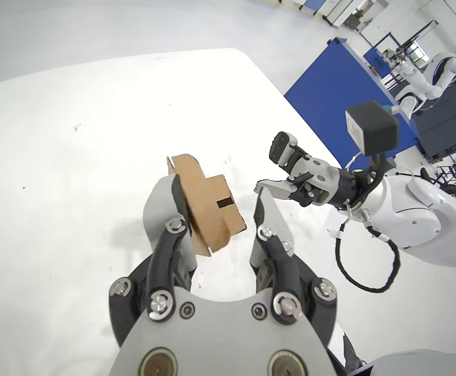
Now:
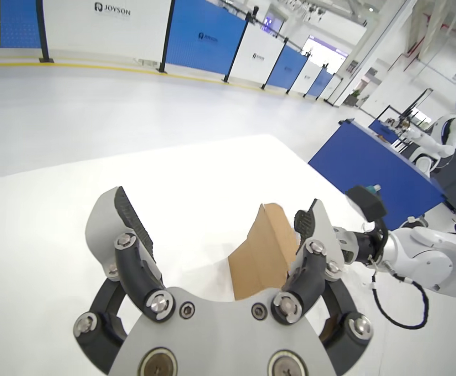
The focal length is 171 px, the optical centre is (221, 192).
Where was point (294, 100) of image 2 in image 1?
[288, 12]
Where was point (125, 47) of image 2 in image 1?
out of view
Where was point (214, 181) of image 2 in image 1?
[148, 112]
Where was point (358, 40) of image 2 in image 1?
out of view
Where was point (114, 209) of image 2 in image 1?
moved
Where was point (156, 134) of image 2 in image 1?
[106, 51]
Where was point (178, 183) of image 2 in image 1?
[92, 115]
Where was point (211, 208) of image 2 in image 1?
[139, 147]
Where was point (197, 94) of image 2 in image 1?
out of view
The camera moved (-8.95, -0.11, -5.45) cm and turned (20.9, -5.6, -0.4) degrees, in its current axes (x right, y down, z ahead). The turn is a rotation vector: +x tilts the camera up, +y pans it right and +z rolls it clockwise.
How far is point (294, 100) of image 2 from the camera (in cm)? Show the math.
In image 1: (288, 12)
Lens distortion: too large to triangulate
Depth ≈ 489.6 cm
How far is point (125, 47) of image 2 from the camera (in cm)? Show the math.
In image 1: out of view, so can't triangulate
Depth ≈ 202.5 cm
